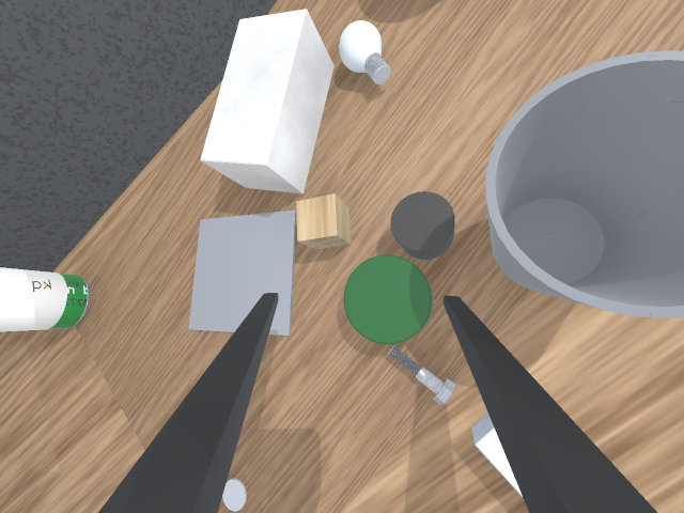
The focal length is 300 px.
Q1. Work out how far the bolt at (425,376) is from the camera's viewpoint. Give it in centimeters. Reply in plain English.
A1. Relative to the camera, the bolt at (425,376) sits at a depth of 16.8 cm.

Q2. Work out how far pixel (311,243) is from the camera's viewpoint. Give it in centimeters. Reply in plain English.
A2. Relative to the camera, pixel (311,243) sits at a depth of 19.8 cm.

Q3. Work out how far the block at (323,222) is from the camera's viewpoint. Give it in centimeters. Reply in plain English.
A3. Relative to the camera, the block at (323,222) sits at a depth of 18.7 cm.

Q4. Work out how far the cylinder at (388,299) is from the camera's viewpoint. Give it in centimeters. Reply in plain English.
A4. Relative to the camera, the cylinder at (388,299) sits at a depth of 16.8 cm.

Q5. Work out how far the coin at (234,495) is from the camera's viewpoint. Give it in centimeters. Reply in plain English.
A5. Relative to the camera, the coin at (234,495) sits at a depth of 20.4 cm.

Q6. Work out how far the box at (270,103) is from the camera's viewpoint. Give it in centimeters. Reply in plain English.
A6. Relative to the camera, the box at (270,103) sits at a depth of 18.9 cm.

